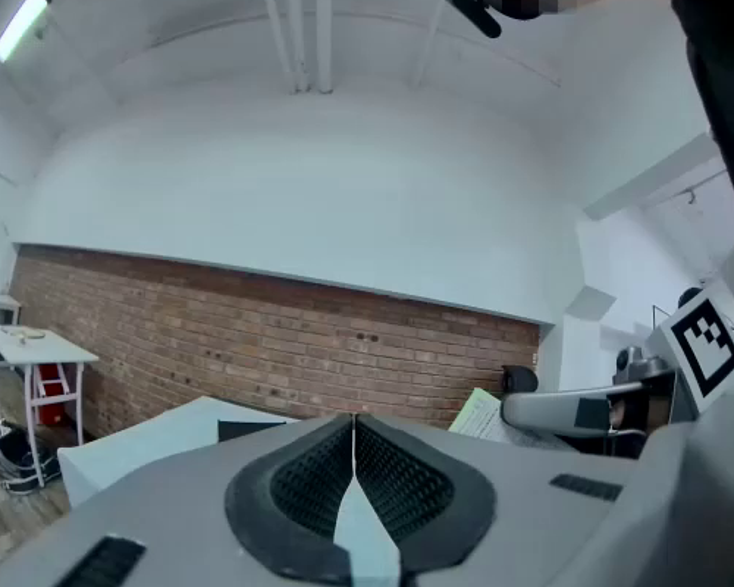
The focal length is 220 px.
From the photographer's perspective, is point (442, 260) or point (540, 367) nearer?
point (442, 260)

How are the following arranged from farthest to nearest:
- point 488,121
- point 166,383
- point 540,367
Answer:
point 488,121 > point 540,367 > point 166,383

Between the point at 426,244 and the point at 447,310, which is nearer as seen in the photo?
the point at 426,244

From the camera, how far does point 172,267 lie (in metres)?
1.02

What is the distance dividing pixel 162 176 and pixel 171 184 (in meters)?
0.13

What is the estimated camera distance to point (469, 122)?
128.8cm

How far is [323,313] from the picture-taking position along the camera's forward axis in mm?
1085

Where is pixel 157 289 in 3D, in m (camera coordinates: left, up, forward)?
(1.207, 0.038, 0.980)

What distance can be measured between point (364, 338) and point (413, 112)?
1475mm

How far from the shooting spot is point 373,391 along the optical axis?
40.82 inches

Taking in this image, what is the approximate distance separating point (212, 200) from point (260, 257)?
1.529 feet

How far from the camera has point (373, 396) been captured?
40.58 inches

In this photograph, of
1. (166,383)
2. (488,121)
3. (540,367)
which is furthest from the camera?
(488,121)

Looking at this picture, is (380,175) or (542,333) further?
(542,333)

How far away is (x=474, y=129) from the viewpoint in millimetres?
1280

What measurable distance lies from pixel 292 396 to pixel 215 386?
0.42 meters

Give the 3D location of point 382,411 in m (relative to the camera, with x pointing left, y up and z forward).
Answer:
(-0.082, -0.589, 1.020)

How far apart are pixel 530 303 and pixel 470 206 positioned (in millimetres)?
637

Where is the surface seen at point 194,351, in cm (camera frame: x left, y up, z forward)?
(90.5, -29.8, 95.1)

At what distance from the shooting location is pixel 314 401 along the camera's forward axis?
3.249ft

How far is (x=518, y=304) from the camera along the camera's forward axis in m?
1.09

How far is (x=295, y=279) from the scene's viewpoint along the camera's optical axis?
1.01 metres

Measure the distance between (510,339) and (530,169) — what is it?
3.937 ft
